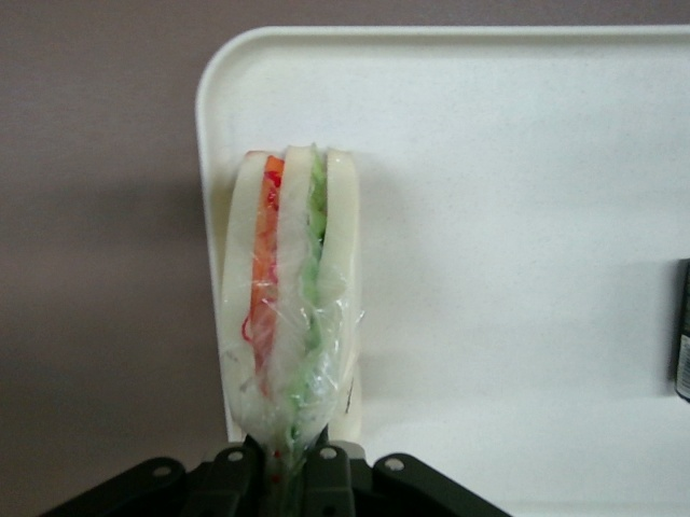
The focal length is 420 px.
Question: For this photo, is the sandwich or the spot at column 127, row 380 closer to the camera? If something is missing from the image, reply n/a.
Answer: The sandwich.

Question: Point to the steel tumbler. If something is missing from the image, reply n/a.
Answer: n/a

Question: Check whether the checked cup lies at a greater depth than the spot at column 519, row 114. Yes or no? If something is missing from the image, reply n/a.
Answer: n/a

